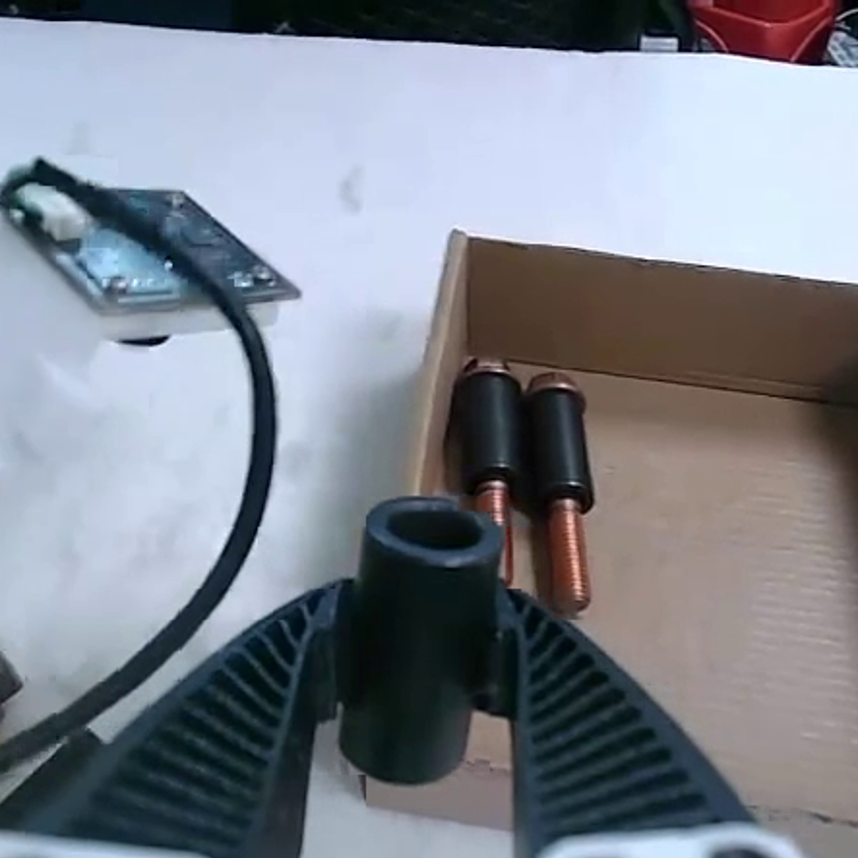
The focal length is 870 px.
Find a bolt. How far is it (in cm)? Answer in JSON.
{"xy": [564, 489], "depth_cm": 24.5}
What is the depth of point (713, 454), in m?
0.273
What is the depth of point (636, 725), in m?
0.096
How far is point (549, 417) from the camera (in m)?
0.257
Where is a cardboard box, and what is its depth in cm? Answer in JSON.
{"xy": [818, 523], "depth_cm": 25.9}
